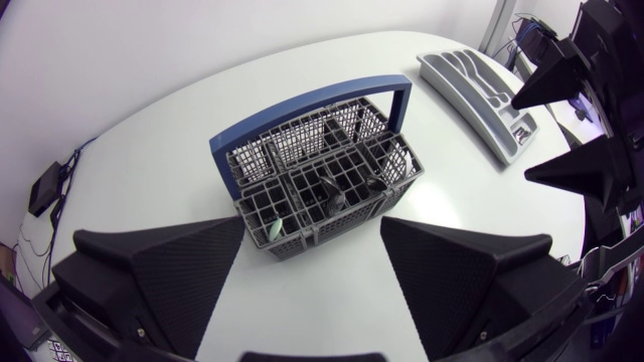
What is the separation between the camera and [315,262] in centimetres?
31.6

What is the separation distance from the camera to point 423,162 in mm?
401

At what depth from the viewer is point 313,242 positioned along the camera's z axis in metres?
0.298

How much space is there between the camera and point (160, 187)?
0.385 meters

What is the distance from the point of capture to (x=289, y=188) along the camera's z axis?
255mm

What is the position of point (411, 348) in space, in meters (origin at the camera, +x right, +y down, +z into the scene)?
(0.147, 0.276, 0.233)

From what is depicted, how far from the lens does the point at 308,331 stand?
261 millimetres

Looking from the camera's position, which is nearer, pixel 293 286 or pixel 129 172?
pixel 293 286

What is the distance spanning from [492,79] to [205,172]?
0.833 m

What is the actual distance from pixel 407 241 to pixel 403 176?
19.3cm

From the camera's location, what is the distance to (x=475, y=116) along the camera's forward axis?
1.350 feet

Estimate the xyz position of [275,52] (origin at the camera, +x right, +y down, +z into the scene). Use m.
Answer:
(-0.111, -0.332, 0.618)

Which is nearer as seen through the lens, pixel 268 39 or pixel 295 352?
pixel 295 352

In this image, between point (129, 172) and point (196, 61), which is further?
point (196, 61)

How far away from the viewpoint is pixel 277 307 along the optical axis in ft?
0.922

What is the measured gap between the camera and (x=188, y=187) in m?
0.385

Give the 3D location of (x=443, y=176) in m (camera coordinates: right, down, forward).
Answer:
(0.249, 0.024, 0.384)

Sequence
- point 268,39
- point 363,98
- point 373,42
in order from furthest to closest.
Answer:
point 373,42
point 268,39
point 363,98

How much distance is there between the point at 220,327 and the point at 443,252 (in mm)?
347

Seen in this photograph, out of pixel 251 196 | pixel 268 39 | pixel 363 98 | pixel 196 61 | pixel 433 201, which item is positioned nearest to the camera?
pixel 251 196

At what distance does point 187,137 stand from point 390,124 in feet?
1.357

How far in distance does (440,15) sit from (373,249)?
98.8 centimetres

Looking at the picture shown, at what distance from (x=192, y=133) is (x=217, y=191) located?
6.70 inches
